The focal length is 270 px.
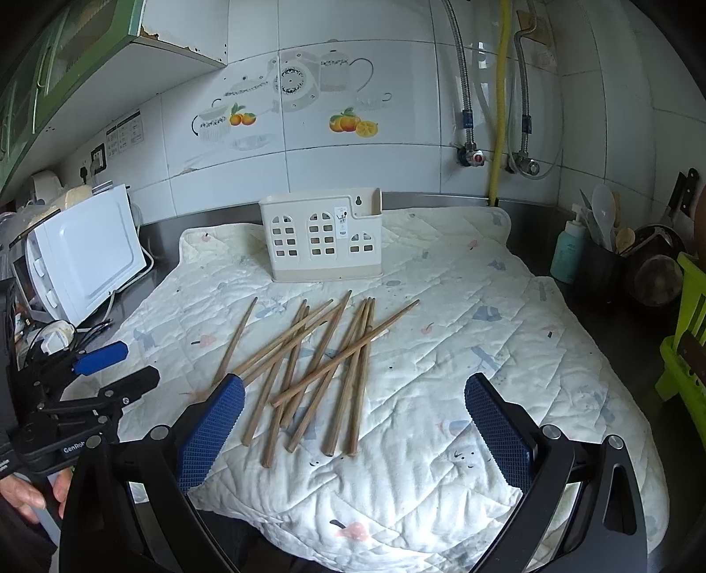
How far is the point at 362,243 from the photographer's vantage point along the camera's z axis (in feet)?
1.401

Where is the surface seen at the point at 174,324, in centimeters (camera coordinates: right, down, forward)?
(-28.0, 3.9, 36.2)

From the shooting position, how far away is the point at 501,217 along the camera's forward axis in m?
0.518

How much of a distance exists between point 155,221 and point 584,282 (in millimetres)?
1031

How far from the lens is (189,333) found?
0.343 m

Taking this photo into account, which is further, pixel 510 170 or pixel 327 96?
pixel 510 170

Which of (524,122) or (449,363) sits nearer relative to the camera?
(449,363)

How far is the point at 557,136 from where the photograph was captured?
0.419 m

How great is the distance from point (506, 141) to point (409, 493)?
2.068ft

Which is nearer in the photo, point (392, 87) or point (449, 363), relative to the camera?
point (449, 363)

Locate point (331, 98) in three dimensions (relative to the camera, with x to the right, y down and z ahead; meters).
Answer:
(-0.043, -0.415, 0.444)

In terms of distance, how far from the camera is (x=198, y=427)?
6.8 cm

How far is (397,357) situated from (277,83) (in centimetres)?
57.7

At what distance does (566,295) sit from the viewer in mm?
389

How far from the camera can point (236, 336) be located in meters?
0.334

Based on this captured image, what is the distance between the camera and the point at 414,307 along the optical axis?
374 millimetres

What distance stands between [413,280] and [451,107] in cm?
38.6

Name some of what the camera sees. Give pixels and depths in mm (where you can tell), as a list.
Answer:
- bottle (567,251): 399 mm
- tiled wall (353,154): 511 mm
- green rack (670,358)
